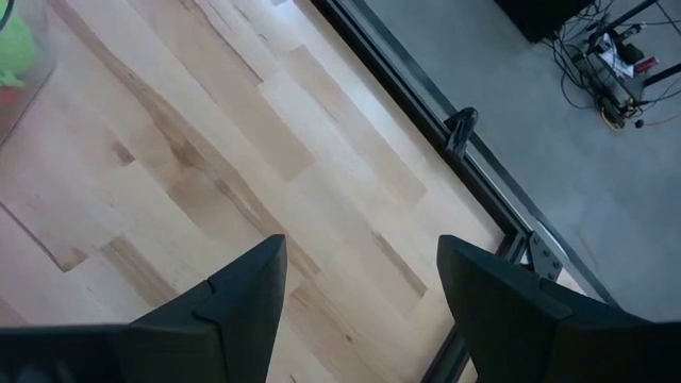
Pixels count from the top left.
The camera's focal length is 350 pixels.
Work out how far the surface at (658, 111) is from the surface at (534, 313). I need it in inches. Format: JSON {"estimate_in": 146.8}
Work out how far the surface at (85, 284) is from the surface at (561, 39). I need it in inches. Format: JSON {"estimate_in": 119.3}
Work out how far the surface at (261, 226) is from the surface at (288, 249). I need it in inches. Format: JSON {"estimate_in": 1.3}
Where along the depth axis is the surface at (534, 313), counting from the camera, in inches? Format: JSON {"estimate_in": 2.5}
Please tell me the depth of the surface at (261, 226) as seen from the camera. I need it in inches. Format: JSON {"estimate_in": 12.3}
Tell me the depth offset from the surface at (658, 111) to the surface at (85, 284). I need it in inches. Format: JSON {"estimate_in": -98.3}
